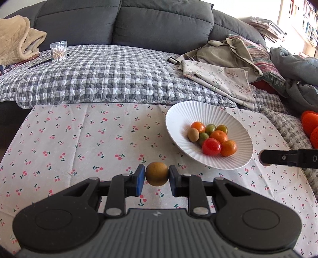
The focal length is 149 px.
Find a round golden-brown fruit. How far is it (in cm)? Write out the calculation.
Location: (157, 176)
Edge pixels: (157, 161), (157, 186)
Size in pixels = 186 - 161 = 25 px
Actual size ≈ 2.5 cm
Distance from the camera = focal length · actual size / size in pixels = 149 · 2.5 / 25 = 14.9 cm
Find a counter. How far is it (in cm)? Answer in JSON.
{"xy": [79, 143], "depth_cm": 27.3}
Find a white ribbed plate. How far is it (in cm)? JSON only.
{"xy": [179, 119], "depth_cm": 33.9}
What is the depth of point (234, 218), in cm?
5.1
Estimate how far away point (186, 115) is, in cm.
36.0
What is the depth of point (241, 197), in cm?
6.4
